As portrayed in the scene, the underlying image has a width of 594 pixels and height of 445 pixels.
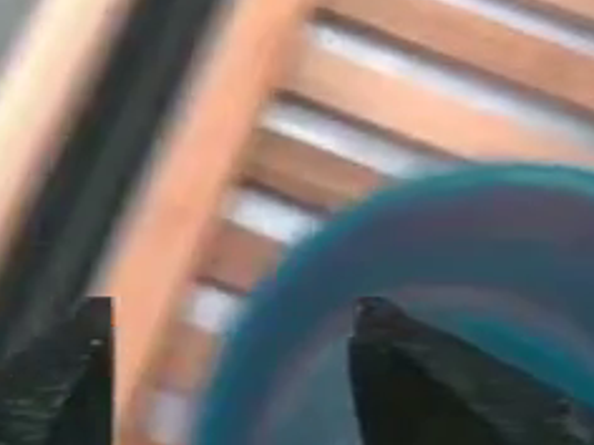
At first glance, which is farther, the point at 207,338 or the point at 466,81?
the point at 466,81

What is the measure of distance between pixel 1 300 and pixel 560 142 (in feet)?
0.469

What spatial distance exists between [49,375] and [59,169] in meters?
0.116

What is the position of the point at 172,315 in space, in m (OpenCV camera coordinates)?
(-0.028, 0.021, 0.179)

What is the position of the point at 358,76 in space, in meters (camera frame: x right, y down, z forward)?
(0.015, -0.038, 0.216)

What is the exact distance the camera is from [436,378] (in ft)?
0.273

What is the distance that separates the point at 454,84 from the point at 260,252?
0.071 m

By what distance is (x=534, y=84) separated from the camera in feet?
0.720

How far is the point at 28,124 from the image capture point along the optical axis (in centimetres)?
19.1

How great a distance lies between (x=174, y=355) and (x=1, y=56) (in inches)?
41.13

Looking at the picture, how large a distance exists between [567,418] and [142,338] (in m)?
0.110

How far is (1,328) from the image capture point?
0.171 meters

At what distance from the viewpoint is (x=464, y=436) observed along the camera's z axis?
0.078 metres

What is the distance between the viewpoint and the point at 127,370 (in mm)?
167

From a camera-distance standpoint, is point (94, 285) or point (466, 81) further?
point (466, 81)

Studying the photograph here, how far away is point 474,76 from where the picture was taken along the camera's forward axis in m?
0.222

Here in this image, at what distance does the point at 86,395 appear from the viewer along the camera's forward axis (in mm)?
78

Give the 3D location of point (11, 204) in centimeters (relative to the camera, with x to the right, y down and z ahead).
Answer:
(-6.7, -0.4, 18.2)

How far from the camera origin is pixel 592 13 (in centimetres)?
22.7
